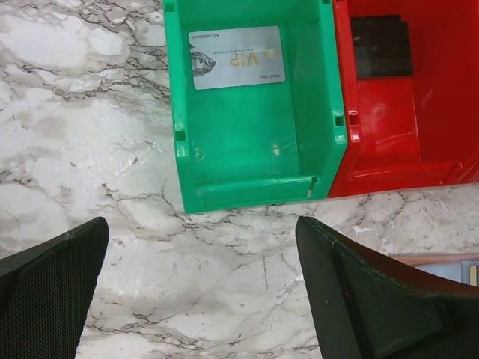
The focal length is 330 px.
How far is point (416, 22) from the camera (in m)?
0.299
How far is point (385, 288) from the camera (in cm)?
7.4
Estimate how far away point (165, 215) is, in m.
0.295
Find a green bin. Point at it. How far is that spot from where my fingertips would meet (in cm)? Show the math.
Where the fingertips would meet: pixel (202, 224), depth ≈ 14.9 cm
Green bin: pixel (257, 97), depth ≈ 30.3 cm
Ahead = object depth - fingertip depth = 30.3 - 14.9 = 15.4 cm
Right of the fingertips ≈ 4.5 cm
Down from the fingertips ≈ -9.9 cm
Total distance = sqrt(ahead^2 + right^2 + down^2) = sqrt(15.4^2 + 4.5^2 + (-9.9)^2) = 18.9 cm
